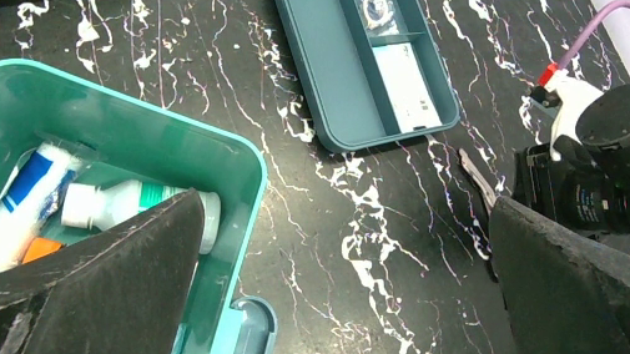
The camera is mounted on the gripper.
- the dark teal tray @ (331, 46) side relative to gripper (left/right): left
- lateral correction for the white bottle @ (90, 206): left
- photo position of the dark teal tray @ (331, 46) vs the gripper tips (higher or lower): higher
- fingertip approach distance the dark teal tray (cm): 30.8
